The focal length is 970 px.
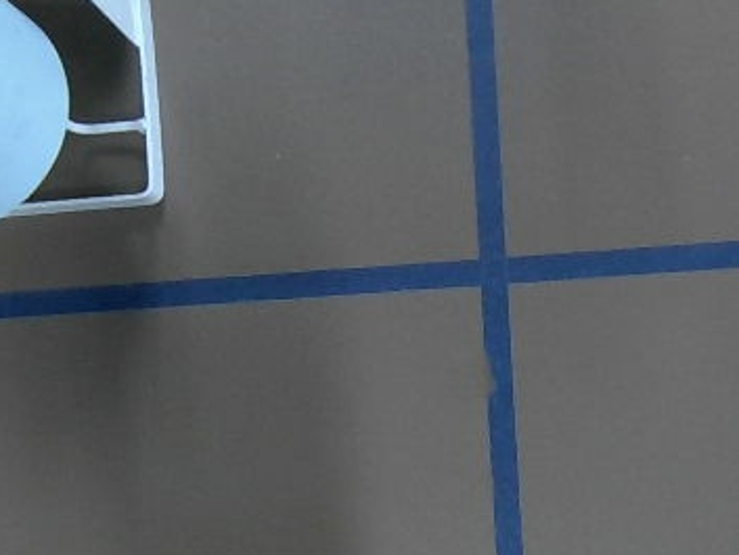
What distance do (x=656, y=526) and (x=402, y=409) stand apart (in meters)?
0.102

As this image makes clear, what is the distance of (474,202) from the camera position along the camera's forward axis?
36.0 centimetres

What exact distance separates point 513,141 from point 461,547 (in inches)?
5.96

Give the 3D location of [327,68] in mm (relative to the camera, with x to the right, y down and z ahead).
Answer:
(-15, -77, 369)

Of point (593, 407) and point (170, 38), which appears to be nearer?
point (593, 407)

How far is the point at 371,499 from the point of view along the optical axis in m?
0.355

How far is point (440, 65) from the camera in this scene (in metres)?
0.365

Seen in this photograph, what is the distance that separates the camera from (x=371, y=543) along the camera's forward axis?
0.353 m

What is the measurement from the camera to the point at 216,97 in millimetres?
371

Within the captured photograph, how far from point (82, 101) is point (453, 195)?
0.472 ft

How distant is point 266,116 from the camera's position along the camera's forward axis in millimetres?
369

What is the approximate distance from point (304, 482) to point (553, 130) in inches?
6.28

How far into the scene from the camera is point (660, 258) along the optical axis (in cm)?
35.3

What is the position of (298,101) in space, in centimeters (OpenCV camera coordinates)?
(-2.6, -6.5, 36.9)

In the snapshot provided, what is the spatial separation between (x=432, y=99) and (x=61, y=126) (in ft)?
0.450

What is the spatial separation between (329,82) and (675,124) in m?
0.128

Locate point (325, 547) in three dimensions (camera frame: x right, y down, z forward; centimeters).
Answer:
(-1.6, 10.1, 35.5)

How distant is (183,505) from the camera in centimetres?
36.0

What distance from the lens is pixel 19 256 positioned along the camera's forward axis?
0.373 m
